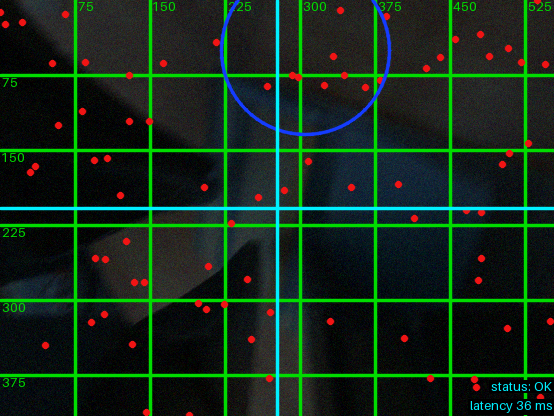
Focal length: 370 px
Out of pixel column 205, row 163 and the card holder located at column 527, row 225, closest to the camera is the card holder located at column 527, row 225.
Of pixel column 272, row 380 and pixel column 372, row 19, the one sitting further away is pixel column 272, row 380.
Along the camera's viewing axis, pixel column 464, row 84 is 10.4 cm out.
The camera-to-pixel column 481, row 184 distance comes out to 9.7 cm.
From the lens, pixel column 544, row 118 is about 9.1 cm away.
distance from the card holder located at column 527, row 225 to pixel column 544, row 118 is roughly 2.8 cm
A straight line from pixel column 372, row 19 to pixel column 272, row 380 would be 17.1 cm long.
